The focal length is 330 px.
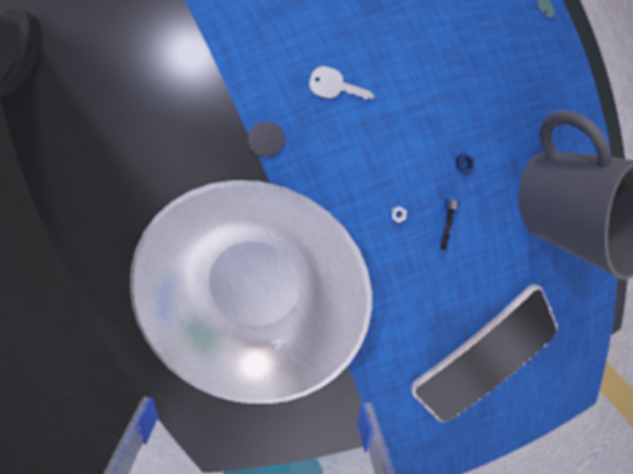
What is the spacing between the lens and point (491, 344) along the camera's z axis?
25.9 centimetres

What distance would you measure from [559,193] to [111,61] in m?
0.34

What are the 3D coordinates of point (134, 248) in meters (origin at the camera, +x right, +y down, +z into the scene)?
(-0.148, 0.007, 0.236)

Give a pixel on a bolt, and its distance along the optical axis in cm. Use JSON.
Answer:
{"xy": [448, 221], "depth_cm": 23.1}

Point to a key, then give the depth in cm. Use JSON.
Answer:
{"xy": [334, 85], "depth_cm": 20.9}

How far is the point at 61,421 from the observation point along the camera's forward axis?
0.28 meters

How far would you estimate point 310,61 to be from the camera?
0.21 m

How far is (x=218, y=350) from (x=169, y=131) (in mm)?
176

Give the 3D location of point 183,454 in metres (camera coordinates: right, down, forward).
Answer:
(-0.703, 1.180, 1.380)

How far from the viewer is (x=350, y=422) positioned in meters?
0.29

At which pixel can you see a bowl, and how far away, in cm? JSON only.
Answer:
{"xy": [251, 292], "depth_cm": 24.4}

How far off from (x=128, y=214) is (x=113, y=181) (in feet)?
0.10

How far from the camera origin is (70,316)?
0.37m

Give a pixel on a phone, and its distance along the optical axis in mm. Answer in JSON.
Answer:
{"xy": [488, 356], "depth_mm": 262}

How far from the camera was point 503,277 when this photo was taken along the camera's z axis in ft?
0.83

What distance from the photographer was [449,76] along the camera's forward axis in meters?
0.21

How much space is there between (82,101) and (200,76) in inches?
4.23

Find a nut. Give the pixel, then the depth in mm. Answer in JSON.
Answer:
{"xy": [402, 217], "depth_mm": 232}

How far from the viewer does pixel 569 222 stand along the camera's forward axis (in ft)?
0.57

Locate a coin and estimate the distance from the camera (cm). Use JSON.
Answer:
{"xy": [266, 138], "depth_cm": 21.8}
